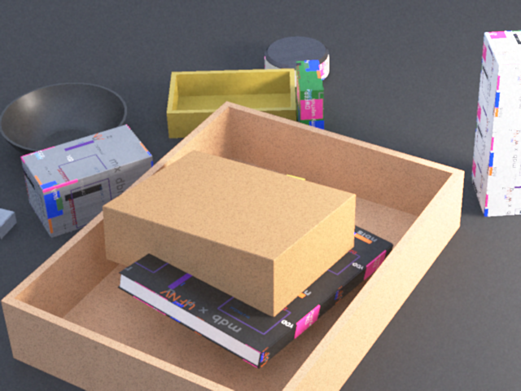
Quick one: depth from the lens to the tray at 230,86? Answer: The tray at 230,86 sits about 153 centimetres away.
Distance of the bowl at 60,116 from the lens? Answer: Around 149 centimetres.
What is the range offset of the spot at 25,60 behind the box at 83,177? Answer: It's 34 centimetres farther away.
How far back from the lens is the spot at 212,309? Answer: That's 109 centimetres.
